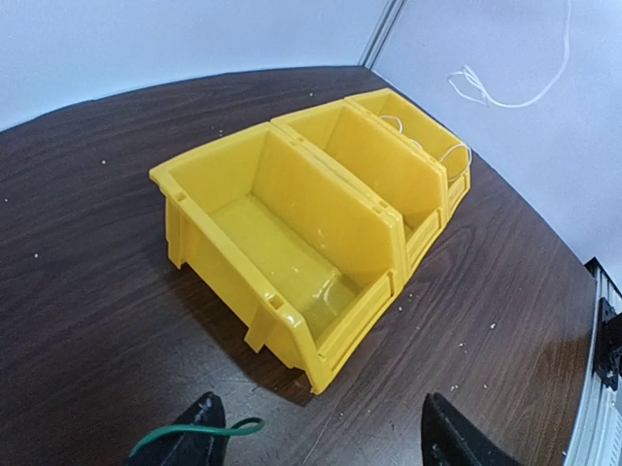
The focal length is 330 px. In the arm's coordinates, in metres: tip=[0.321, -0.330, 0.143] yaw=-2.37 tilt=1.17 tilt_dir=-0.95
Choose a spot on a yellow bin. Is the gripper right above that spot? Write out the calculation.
Yellow bin: at (298, 252)
Going straight down, the gripper lands at: (259, 445)
Offset right in the picture ≈ 0.018 m
Offset up in the picture ≈ 0.164 m
Picture right, in the arm's axes = (cos(yaw), sin(yaw)) = (cos(-2.37), sin(-2.37)) = (-0.717, -0.697)
Picture up, in the arm's axes = (-sin(yaw), cos(yaw)) = (0.697, -0.717)
Move = offset right · picture right + offset up · picture up = 0.018 · (-0.717, -0.697) + 0.164 · (0.697, -0.717) = (0.101, -0.130) m
Target = tip + move = (0.321, -0.330) + (0.101, -0.130) = (0.422, -0.460) m
Length of the move = √(0.101² + (-0.130)²) = 0.165 m
Lined up (within 0.02 m)? 0.165 ≥ 0.02, so no
